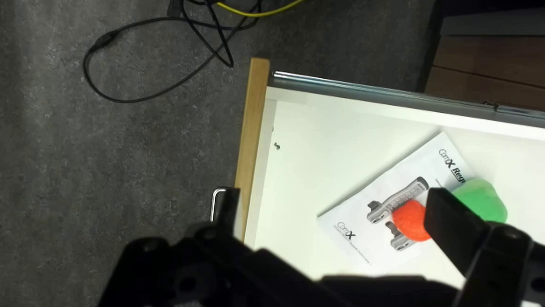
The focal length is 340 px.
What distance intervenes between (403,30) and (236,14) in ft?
1.742

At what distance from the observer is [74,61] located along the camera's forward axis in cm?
115.7

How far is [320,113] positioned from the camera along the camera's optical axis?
447 mm

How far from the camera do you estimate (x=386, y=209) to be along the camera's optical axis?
48.9 centimetres

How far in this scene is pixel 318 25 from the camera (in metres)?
1.087

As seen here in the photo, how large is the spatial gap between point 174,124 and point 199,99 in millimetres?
131

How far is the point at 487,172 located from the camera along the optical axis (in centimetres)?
47.1

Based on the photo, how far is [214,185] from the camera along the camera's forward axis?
4.247 ft

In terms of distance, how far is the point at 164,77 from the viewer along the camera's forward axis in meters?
1.161

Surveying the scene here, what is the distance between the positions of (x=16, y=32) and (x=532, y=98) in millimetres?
1455

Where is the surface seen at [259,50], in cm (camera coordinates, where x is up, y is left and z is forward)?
(33.6, 4.3, 111.9)

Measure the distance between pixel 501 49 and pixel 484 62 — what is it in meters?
0.055

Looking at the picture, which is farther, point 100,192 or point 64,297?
point 64,297

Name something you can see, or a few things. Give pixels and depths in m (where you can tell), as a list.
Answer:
- paper leaflet (375, 210): 0.490 m
- handle (214, 199)

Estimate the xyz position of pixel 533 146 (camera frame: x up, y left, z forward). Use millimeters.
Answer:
(10, -342, 456)

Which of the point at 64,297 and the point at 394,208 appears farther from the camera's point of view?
the point at 64,297

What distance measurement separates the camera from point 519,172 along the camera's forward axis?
0.470 meters

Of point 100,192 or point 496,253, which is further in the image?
point 100,192
